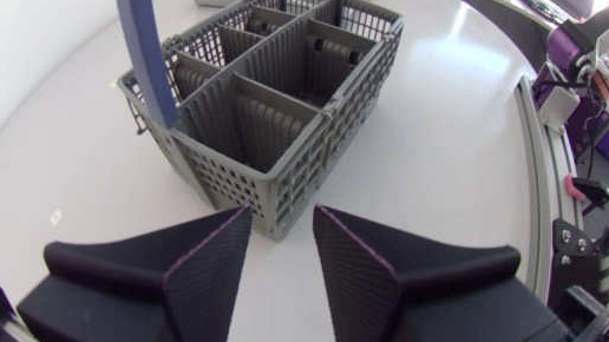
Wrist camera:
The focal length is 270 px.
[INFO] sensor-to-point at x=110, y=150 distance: 26.4 centimetres.
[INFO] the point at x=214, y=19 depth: 21.0 centimetres.
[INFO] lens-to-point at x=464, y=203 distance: 24.6 centimetres.
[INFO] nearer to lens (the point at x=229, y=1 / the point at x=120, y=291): The point at x=120, y=291.
